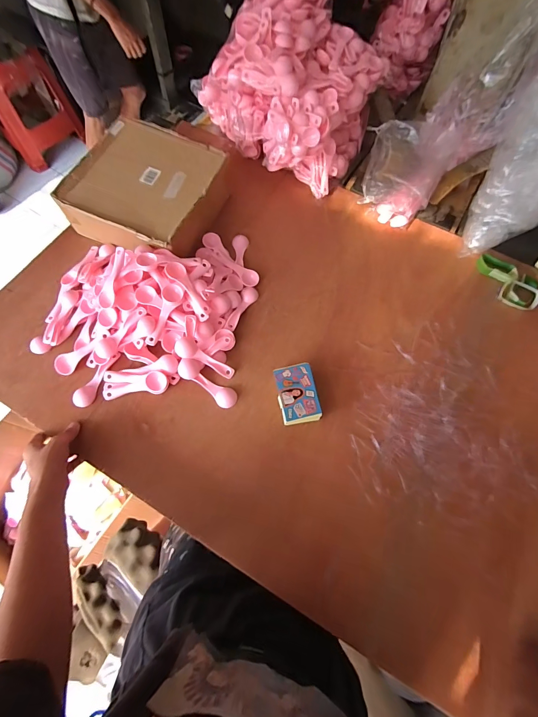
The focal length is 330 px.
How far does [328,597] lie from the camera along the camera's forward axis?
0.482 meters

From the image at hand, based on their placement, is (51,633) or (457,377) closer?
(51,633)

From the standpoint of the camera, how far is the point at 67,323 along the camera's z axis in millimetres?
627

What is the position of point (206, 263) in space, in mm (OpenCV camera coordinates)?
(-119, -182, 630)

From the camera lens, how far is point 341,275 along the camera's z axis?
2.292ft

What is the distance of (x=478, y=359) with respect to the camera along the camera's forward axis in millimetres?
620

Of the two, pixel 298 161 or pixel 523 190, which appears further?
pixel 298 161

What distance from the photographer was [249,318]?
0.647 meters

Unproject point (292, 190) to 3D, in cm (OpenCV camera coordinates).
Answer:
(5.7, -40.9, 79.9)

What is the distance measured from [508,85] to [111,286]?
944mm

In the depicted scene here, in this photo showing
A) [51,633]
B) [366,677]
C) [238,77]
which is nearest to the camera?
[51,633]

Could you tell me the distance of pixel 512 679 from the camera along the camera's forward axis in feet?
1.443

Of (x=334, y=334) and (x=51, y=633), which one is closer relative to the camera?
(x=51, y=633)

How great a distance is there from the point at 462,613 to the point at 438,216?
0.764 metres

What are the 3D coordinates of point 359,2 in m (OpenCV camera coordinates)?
(0.234, -0.923, 0.851)

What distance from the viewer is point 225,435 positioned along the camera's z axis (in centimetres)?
56.5

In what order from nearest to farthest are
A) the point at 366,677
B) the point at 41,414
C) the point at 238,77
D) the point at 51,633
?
the point at 51,633 → the point at 41,414 → the point at 238,77 → the point at 366,677

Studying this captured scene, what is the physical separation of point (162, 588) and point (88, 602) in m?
0.317

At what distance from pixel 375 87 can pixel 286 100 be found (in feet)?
0.846

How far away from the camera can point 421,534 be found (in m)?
0.508

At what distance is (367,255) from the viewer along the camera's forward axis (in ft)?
2.349

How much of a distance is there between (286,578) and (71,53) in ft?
6.910

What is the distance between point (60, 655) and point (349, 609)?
0.369 m
